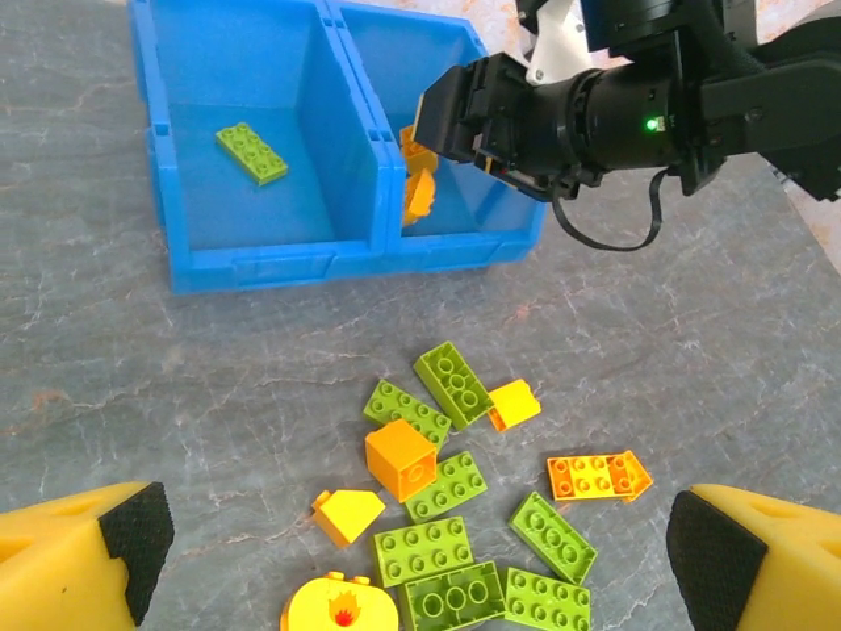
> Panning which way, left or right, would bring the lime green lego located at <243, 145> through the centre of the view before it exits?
left
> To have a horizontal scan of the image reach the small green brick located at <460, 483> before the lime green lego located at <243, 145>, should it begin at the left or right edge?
right
